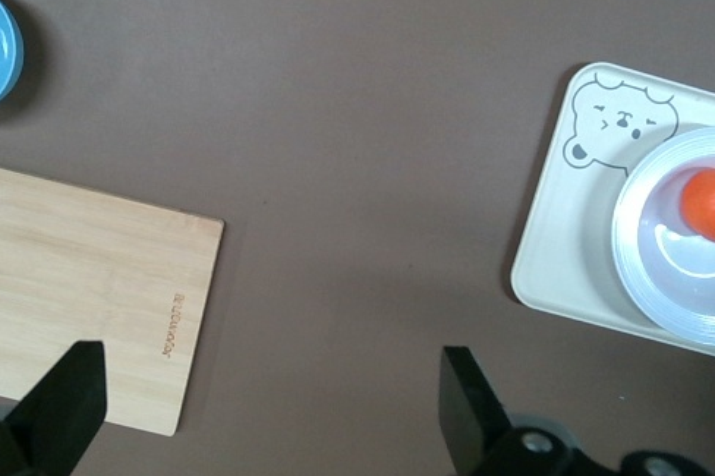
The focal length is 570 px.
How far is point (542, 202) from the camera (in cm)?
59.4
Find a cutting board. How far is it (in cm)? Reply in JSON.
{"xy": [62, 265], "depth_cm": 58.8}
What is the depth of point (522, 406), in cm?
61.2
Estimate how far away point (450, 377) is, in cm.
13.7
